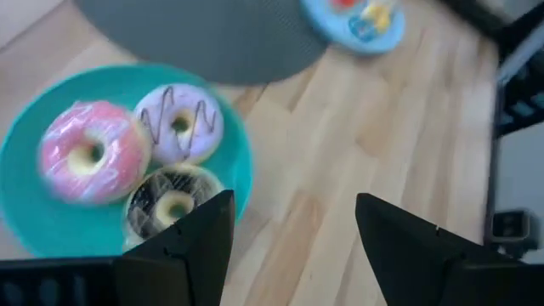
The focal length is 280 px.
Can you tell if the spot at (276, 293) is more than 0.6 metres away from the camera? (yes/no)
no
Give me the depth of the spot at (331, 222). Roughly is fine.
around 0.31 metres
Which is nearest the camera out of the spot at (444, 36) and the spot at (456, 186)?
the spot at (456, 186)
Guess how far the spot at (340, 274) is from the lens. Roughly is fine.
around 0.30 metres
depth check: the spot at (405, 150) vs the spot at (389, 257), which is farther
the spot at (405, 150)
